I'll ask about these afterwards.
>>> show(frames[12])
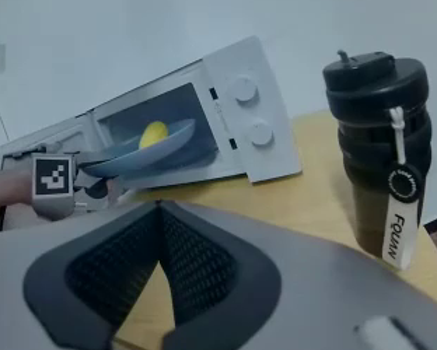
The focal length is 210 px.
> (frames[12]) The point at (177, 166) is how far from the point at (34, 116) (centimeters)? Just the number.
104.2
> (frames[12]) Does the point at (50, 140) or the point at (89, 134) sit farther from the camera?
point at (89, 134)
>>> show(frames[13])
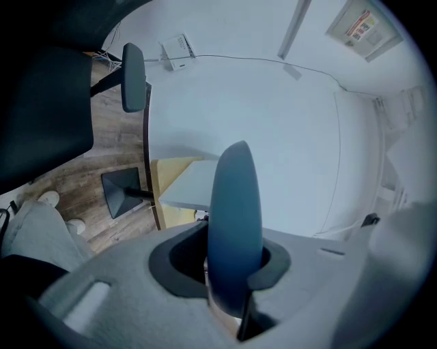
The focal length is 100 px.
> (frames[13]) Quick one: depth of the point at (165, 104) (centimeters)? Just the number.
85.2
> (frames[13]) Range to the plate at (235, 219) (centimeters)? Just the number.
7.6
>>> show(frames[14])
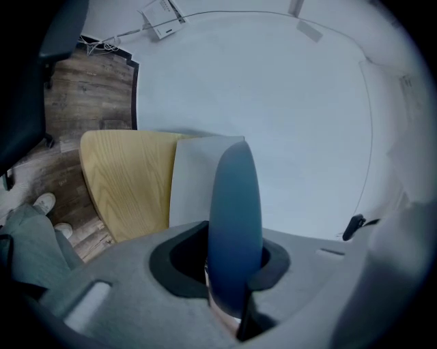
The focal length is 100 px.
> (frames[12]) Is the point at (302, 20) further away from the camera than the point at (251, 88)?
Yes
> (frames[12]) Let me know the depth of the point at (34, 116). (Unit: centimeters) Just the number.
88.2
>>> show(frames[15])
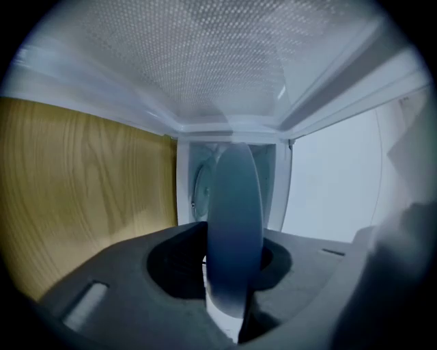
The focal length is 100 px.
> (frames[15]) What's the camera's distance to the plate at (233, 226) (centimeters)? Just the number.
7.9
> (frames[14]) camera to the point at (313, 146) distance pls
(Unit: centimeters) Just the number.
49.5
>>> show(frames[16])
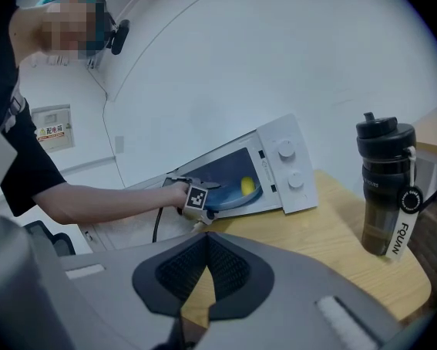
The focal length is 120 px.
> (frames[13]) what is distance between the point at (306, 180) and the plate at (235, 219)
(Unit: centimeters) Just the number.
106.7
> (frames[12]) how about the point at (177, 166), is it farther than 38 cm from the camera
Yes
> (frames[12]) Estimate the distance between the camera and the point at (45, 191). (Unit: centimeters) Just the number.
20.5
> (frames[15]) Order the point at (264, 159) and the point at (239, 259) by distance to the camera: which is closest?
point at (239, 259)
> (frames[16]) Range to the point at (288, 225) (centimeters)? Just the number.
25.2
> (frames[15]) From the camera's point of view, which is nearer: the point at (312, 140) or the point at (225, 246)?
point at (225, 246)
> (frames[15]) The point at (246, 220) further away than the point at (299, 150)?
No
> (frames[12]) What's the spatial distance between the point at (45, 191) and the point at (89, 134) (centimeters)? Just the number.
27.0
